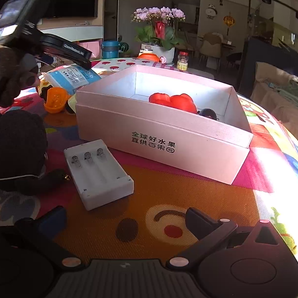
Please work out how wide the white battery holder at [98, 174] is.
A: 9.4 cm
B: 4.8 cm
B: 4.8 cm
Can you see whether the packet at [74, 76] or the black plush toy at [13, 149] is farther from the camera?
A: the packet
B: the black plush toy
A: the packet
